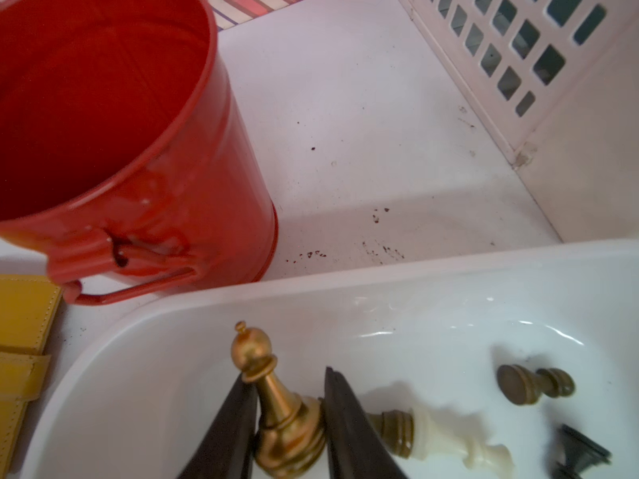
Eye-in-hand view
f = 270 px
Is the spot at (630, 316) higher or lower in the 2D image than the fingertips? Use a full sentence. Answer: In the 2D image, the spot at (630, 316) appears higher than the fingertips.
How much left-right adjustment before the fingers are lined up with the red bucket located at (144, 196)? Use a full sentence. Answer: Lining my fingers up with the red bucket located at (144, 196) takes a sideways move of 3.8cm left.
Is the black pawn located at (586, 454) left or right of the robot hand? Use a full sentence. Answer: With respect to the fingers, the black pawn located at (586, 454) is located on the right.
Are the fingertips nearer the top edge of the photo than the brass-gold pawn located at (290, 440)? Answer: Yes.
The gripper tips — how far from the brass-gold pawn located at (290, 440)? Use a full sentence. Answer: The brass-gold pawn located at (290, 440) sits 1.8cm from the gripper's fingertips.
